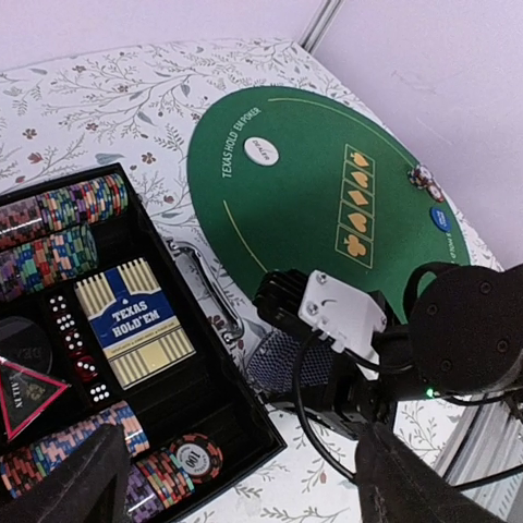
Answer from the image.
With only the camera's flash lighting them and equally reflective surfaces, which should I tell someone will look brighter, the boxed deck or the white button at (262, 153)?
The boxed deck.
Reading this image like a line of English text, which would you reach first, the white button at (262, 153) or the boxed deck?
The boxed deck.
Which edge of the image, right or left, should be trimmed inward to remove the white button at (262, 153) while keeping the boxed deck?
Right.
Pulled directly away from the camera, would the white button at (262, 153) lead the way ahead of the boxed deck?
Yes.
